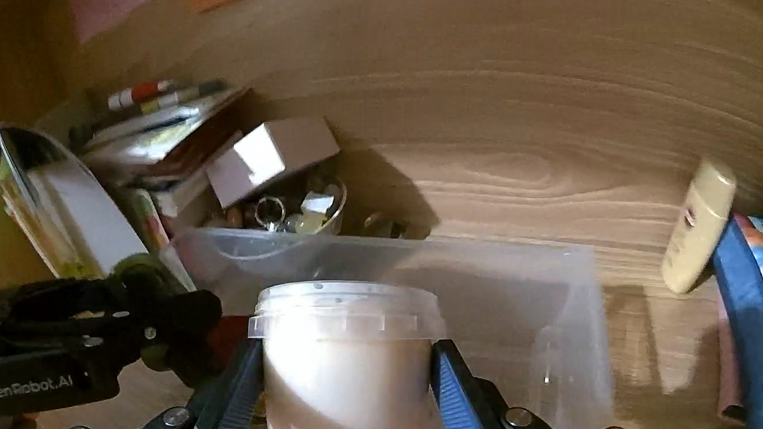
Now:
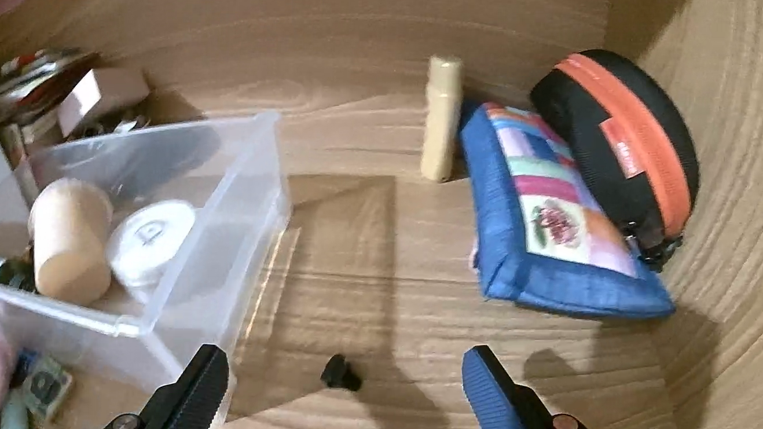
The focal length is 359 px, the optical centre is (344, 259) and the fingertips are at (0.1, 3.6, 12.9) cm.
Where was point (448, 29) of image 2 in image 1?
[703, 116]
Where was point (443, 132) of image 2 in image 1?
[705, 252]
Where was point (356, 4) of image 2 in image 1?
[621, 72]
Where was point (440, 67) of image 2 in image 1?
[716, 181]
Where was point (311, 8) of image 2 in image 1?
[568, 68]
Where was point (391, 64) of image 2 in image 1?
[647, 150]
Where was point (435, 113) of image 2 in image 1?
[700, 230]
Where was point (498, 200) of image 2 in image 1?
out of view
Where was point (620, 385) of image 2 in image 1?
out of view
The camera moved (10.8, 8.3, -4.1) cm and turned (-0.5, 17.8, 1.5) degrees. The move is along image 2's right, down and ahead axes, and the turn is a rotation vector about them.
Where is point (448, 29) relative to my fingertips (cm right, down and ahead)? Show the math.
Match in image 1: (703, 116)
Lens distortion: significant, but it mostly cancels in the depth
Corrected for the turn = (703, 116) rotated by (0.5, -17.8, -1.5) degrees = (526, 136)
Disparity in y = 136 - 29 = 107 px
Pixels from centre = 136 - 259 = -123 px
Depth = (focal length × move down - pixels from centre × move ahead) / disparity = (359 × 8.3 - (-123) × (-4.1)) / 107 = (2979.7 - 504.3) / 107 = 2475.4 / 107 = 23.1 cm
Right of the camera ≈ 8.3 cm
Down from the camera ≈ -18.1 cm
From the fingertips = (right, down, depth) - fingertips = (8.3, -18.1, 23.1) - (0.1, 3.6, 12.9) = (8.2, -21.7, 10.2) cm
If I closed now, would that point be between the fingertips? no
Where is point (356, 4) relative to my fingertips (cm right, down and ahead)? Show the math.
Match in image 1: (621, 72)
Lens distortion: too large to triangulate
Depth by eye ≈ 23.6 cm
Right of the camera ≈ 1.0 cm
Down from the camera ≈ -20.6 cm
From the fingertips = (right, down, depth) - fingertips = (1.0, -20.6, 23.6) - (0.1, 3.6, 12.9) = (0.9, -24.2, 10.7) cm
If I closed now, would that point be between the fingertips? no
